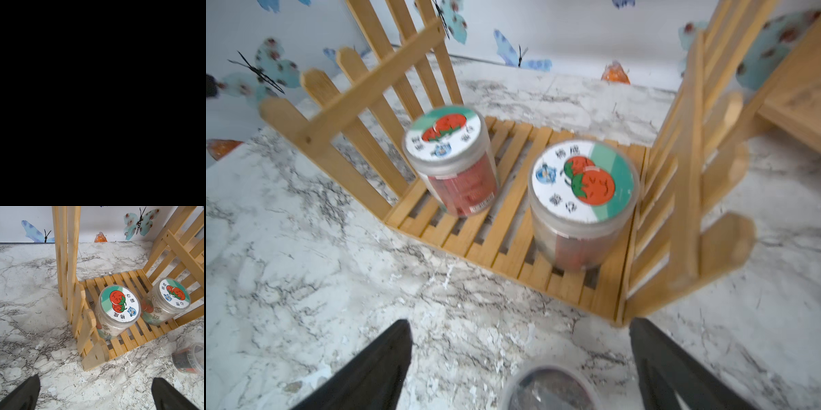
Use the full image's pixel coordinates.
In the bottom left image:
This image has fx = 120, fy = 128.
Query: so is the small cup near (x=196, y=359) left of the tool tip or what
Yes or no?
Result: no
Query: By how much should the gripper move forward to bring its tips level with the small cup near (x=196, y=359)?
Result: 13.1 centimetres
